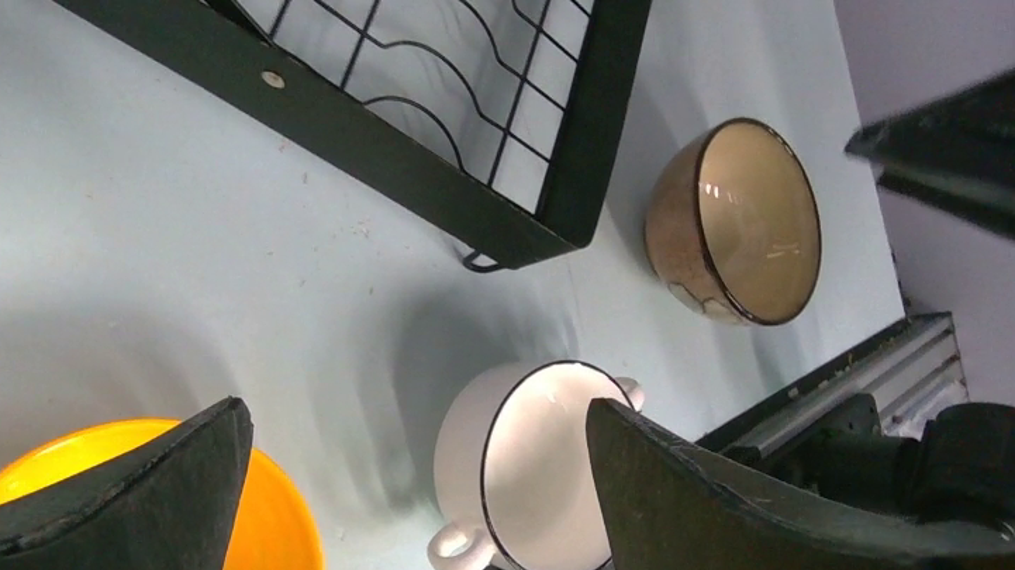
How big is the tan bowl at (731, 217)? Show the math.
Real span: about 12.5 cm
Opposite edges: (732, 120), (732, 323)
Apparent span = 323 - 120 = 203 px
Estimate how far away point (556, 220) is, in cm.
31.1
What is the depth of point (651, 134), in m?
0.424
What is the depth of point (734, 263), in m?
0.418
